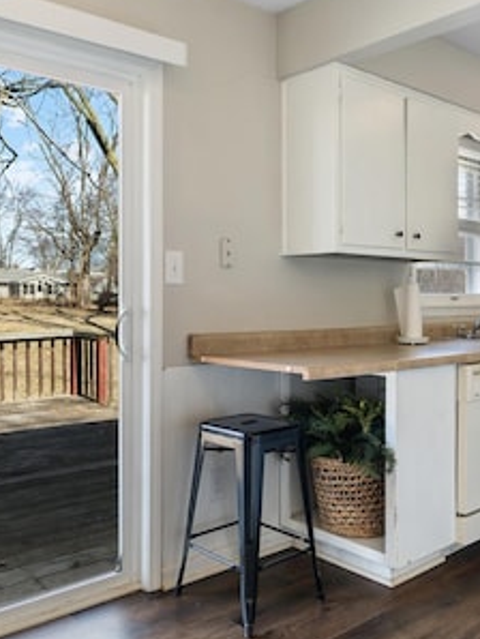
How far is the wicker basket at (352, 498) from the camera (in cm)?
266.6
